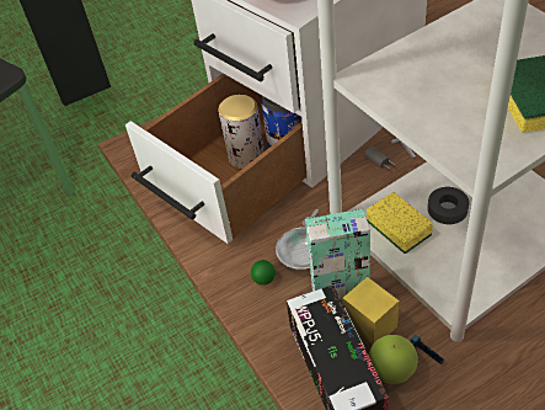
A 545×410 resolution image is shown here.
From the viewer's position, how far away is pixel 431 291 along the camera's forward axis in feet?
3.671

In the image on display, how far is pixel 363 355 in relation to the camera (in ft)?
3.247

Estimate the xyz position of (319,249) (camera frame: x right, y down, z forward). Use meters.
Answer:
(0.065, 0.062, 1.024)

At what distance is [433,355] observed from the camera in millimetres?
1046

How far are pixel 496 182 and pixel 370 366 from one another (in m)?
0.302

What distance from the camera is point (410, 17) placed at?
1275 mm

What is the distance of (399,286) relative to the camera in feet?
3.763

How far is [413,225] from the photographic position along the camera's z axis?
46.07 inches

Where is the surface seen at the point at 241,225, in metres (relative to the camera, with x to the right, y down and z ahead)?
(-0.050, 0.035, 1.233)

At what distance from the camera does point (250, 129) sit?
126.7 centimetres

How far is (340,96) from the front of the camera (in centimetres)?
123.0

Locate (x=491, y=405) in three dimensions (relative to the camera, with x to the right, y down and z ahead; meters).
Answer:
(0.305, 0.280, 0.995)

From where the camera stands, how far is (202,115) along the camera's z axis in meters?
1.337

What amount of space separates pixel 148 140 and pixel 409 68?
0.434 m
